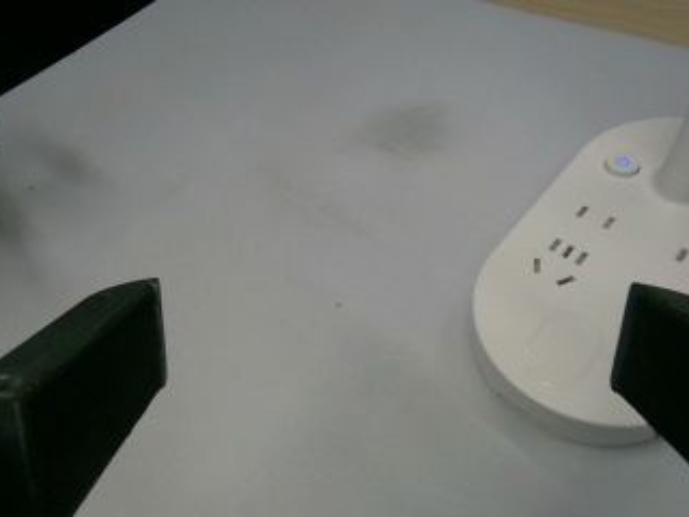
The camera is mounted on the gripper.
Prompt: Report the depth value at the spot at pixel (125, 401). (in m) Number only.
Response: 0.077

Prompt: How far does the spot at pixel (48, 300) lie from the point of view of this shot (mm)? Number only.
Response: 307

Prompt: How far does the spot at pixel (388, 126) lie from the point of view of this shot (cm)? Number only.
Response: 33.0

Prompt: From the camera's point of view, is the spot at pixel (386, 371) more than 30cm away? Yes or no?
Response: no

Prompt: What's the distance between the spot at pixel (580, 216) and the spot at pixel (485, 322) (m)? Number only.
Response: 0.072

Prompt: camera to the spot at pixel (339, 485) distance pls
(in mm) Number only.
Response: 204

